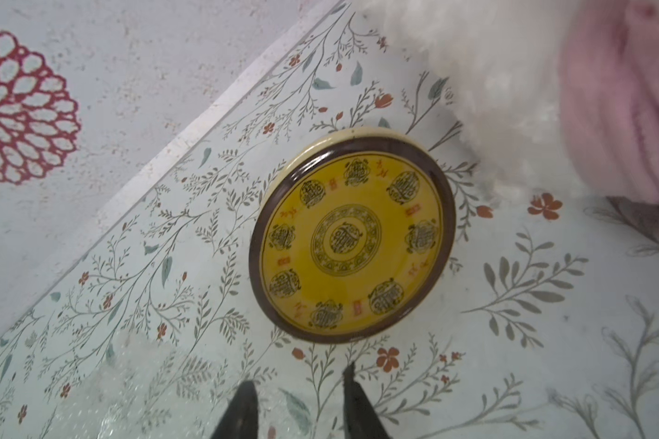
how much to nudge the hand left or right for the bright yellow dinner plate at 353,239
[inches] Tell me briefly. Estimate: 1.5in right.
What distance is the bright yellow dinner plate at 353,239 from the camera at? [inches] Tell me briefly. 8.9in or so.
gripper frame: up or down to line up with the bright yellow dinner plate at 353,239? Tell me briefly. Go down.
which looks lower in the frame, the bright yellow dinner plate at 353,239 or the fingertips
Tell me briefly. In the frame, the fingertips appear lower than the bright yellow dinner plate at 353,239.
